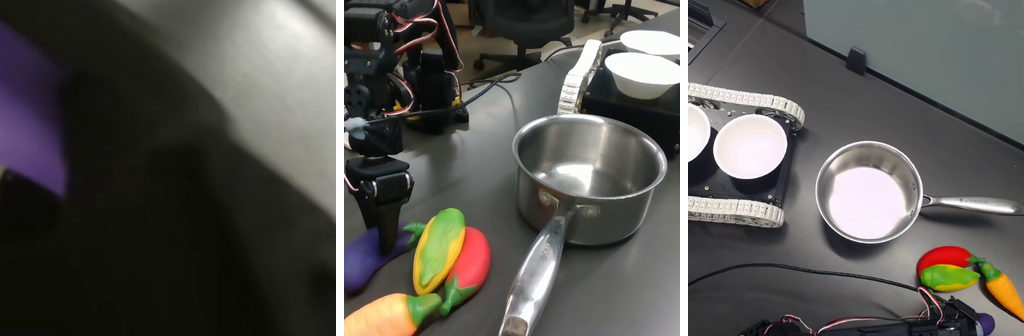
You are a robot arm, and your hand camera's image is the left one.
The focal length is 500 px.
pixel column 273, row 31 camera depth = 109 millimeters
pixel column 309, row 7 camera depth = 104 millimeters
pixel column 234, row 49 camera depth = 114 millimeters
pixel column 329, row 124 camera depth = 124 millimeters
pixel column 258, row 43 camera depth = 112 millimeters
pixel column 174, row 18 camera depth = 110 millimeters
